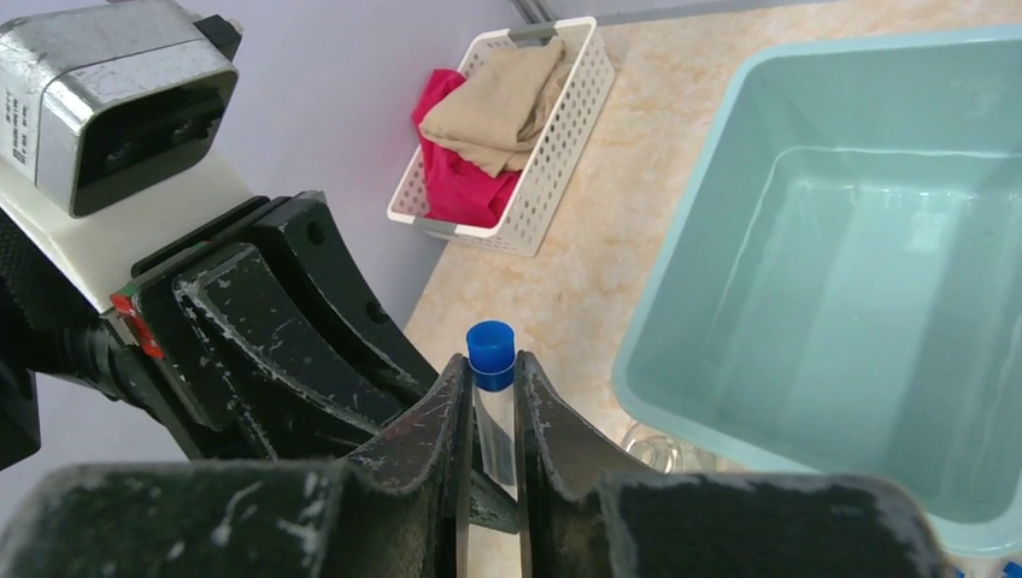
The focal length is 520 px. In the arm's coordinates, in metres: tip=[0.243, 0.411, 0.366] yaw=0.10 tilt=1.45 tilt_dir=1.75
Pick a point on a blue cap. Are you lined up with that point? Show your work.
Blue cap: at (491, 334)
Going straight down, the gripper lands at: (497, 364)
Gap right in the image ≈ 0.008 m
Gap up in the image ≈ 0.002 m
Image right, in the arm's axes = (cos(yaw), sin(yaw)) = (cos(0.10), sin(0.10)) = (0.995, 0.100)
Image up, in the arm's axes = (-sin(yaw), cos(yaw)) = (-0.100, 0.995)
Move = gap right * image right + gap up * image up = 0.008 * (0.995, 0.100) + 0.002 * (-0.100, 0.995) = (0.008, 0.003) m
Target = tip + move = (0.243, 0.411) + (0.008, 0.003) = (0.251, 0.414) m
Length of the move = sqrt(0.008^2 + 0.003^2) = 0.009 m
Lined up (within 0.02 m)? 0.009 < 0.02, so yes
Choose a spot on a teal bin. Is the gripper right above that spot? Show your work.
Teal bin: at (821, 355)
Going straight down, the gripper lands at: (497, 364)
Gap right in the image ≈ 0.082 m
Gap up in the image ≈ 0.112 m
Image right, in the arm's axes = (cos(yaw), sin(yaw)) = (cos(0.10), sin(0.10)) = (0.995, 0.100)
Image up, in the arm's axes = (-sin(yaw), cos(yaw)) = (-0.100, 0.995)
Move = gap right * image right + gap up * image up = 0.082 * (0.995, 0.100) + 0.112 * (-0.100, 0.995) = (0.070, 0.120) m
Target = tip + move = (0.243, 0.411) + (0.070, 0.120) = (0.313, 0.531) m
Length of the move = sqrt(0.070^2 + 0.120^2) = 0.139 m
Lined up (within 0.02 m)? 0.139 >= 0.02, so no
